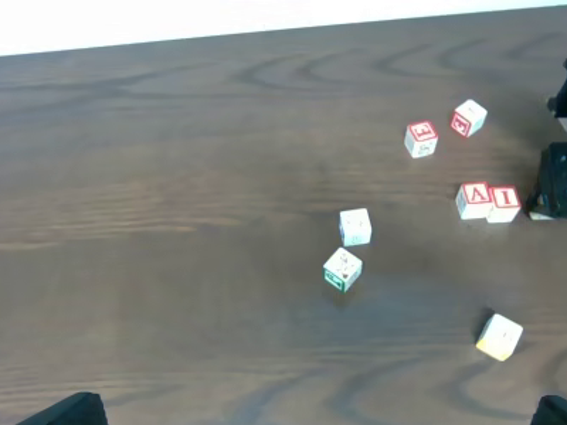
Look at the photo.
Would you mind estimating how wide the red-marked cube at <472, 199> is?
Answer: around 0.038m
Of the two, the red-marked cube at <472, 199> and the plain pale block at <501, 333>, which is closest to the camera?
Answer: the plain pale block
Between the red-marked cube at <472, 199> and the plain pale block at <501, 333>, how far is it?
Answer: around 0.158m
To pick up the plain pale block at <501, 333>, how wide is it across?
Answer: around 0.033m
